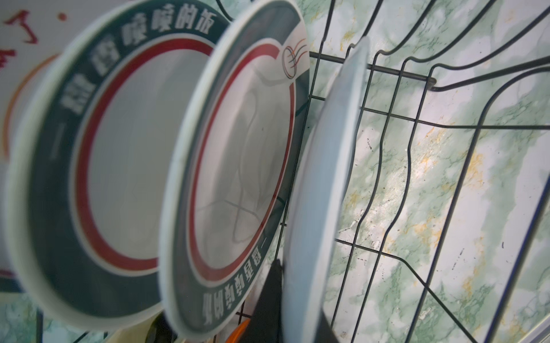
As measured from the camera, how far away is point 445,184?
214 millimetres

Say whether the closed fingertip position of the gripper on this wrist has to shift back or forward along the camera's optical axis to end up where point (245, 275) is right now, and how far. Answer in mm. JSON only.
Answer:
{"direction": "forward", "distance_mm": 48}

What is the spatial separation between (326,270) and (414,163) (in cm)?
20.2

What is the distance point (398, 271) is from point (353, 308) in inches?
2.78

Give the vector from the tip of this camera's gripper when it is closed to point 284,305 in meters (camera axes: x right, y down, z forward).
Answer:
(0.000, -0.004, -0.028)

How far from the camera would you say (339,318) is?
0.805 ft

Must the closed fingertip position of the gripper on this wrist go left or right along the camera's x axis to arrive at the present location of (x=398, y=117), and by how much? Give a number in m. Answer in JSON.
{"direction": "right", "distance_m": 0.121}

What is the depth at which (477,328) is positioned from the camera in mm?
233

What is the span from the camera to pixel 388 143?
0.21 meters

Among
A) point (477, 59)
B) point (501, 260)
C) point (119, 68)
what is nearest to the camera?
point (119, 68)

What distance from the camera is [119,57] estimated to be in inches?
2.52

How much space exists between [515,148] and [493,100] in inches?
2.16

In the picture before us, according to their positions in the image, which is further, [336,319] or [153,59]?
[336,319]

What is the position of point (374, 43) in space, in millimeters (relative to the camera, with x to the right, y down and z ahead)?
(91, -114, 203)

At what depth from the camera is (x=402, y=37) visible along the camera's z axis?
20.0 centimetres

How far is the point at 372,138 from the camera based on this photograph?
0.703ft

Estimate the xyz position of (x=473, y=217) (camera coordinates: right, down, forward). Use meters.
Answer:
(0.210, 0.062, 0.216)

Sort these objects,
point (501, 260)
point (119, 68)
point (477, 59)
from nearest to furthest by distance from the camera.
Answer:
1. point (119, 68)
2. point (477, 59)
3. point (501, 260)

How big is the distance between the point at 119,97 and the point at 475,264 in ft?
1.13

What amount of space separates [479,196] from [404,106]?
0.419 ft

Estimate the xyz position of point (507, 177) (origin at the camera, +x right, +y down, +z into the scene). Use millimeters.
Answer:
(239, 20, 208)

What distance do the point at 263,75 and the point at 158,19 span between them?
4.6 cm

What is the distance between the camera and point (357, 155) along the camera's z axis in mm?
218

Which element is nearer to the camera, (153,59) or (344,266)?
(153,59)

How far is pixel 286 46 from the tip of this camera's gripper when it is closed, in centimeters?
11.4

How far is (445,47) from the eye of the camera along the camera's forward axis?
19.8 centimetres

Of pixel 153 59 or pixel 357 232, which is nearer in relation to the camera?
pixel 153 59
